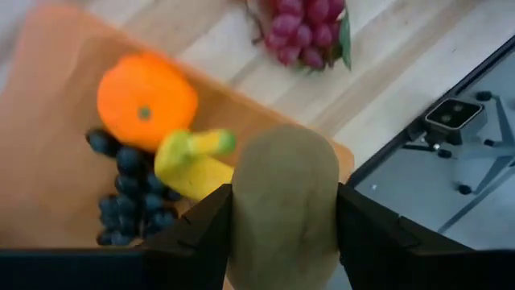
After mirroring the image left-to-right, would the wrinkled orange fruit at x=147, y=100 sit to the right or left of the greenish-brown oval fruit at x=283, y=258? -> right
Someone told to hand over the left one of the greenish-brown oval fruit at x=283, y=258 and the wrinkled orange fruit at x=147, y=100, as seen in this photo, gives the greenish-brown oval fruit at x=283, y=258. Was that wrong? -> yes
